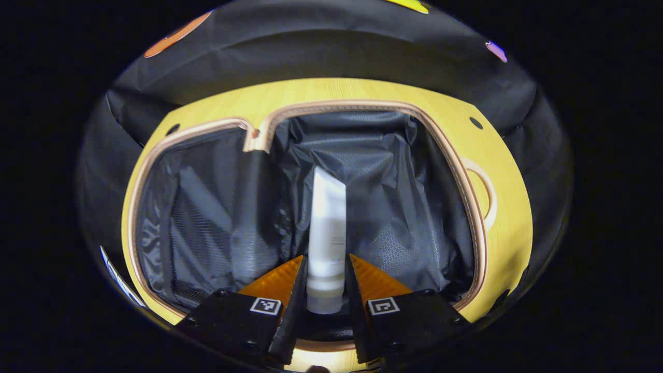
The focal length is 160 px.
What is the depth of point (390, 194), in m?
0.194
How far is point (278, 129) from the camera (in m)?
0.176
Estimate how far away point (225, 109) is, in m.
0.265
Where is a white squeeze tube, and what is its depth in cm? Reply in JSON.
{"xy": [325, 281], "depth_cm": 11.4}
